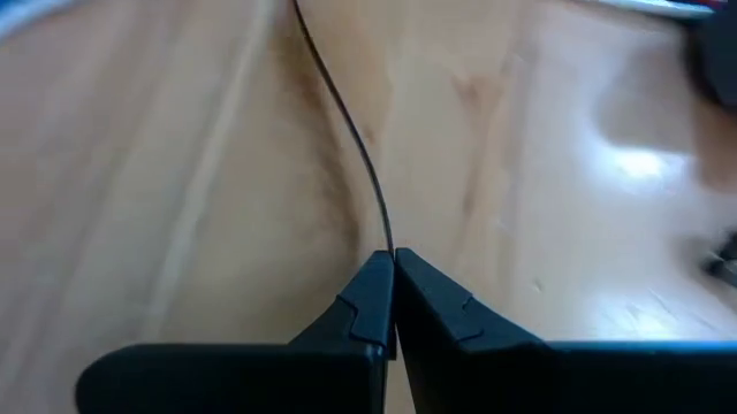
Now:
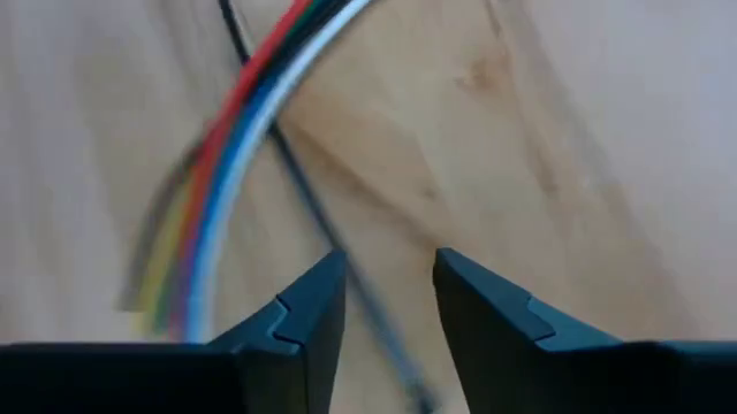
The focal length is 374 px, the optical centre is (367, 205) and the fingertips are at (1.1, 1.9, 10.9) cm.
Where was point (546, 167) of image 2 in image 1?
[474, 190]
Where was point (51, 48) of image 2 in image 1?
out of view
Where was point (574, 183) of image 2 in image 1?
[485, 216]
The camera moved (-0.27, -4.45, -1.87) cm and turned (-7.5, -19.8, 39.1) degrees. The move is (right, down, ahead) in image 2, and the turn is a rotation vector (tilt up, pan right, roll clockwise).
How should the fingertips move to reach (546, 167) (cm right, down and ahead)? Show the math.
In image 1: (474, 190)
Lens distortion: small
Without the rotation = (474, 190) rotated by (7.5, 19.8, -39.1) degrees = (569, 11)
Shift in y = 11 − 167 = -156 px
Pixels from centre = 11 − 205 = -194 px
Depth = (focal length × move down − pixels from centre × move ahead) ÷ shift = (374 × (-4.45) − (-194) × (-1.87)) ÷ (-156) = (-1664.3 − 362.78) ÷ (-156) = -2027.08 ÷ (-156) = 13.0 cm
Right of the camera = (x − centre x) × depth ÷ focal length = (546 − 367) × 13.0 ÷ 374 = 6.2 cm
Down from the camera = (y − centre y) × depth ÷ focal length = (167 − 205) × 13.0 ÷ 374 = -1.3 cm
Offset = (right, down, depth) − fingertips = (6.2, -1.3, 13.0) − (1.1, 1.9, 10.9) = (5.1, -3.2, 2.1) cm
If I closed now, would that point be between the fingertips? no
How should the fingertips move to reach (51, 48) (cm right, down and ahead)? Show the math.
In image 1: out of view, so can't triangulate
Estimated depth ≈ 18.8 cm
Right of the camera ≈ -16.1 cm
Down from the camera ≈ -8.0 cm
Offset = (right, down, depth) − fingertips = (-16.1, -8.0, 18.8) − (1.1, 1.9, 10.9) = (-17.2, -9.9, 7.9) cm
If I closed now, would that point be between the fingertips? no
